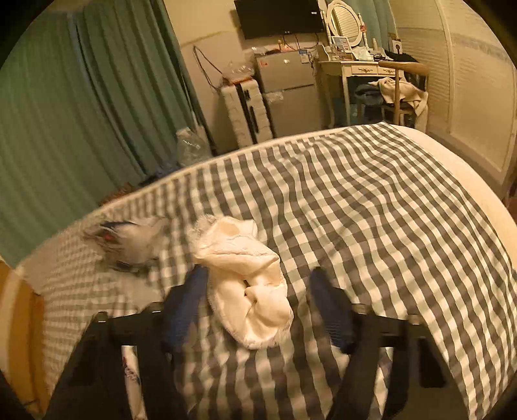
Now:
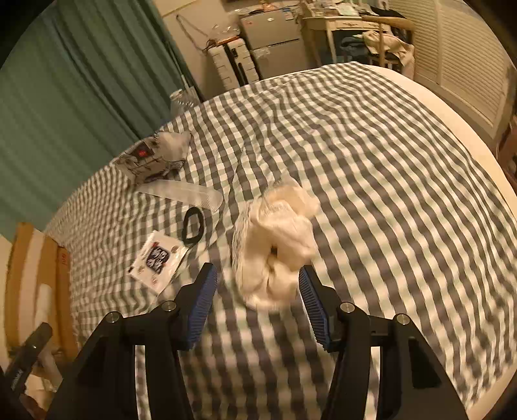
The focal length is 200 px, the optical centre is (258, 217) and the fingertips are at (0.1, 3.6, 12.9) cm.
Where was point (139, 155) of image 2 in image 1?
[106, 237]
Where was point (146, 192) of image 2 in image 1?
[115, 281]
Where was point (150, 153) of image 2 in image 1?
[116, 241]
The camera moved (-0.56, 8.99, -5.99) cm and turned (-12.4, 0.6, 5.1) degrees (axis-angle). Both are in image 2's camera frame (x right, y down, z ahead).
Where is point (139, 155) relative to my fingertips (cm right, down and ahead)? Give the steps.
Match in image 1: (106, 237)
Lens distortion: too large to triangulate
Depth by eye ≈ 24.1 cm
Right of the camera ≈ -17.1 cm
Down from the camera ≈ -8.9 cm
From the fingertips = (right, down, depth) − fingertips = (-17.1, -8.9, 24.1) − (0.1, 3.6, 12.9) = (-17.2, -12.5, 11.2) cm
Would the fingertips close on that exact spot? no
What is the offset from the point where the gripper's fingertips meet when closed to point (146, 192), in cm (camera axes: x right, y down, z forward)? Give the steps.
Match in image 1: (115, 281)
Lens distortion: too large to triangulate
Depth by eye ≈ 26.6 cm
Right of the camera ≈ -16.9 cm
Down from the camera ≈ -3.7 cm
From the fingertips = (right, down, depth) − fingertips = (-16.9, -3.7, 26.6) − (0.1, 3.6, 12.9) = (-17.0, -7.3, 13.7) cm
Would the fingertips close on that exact spot? no
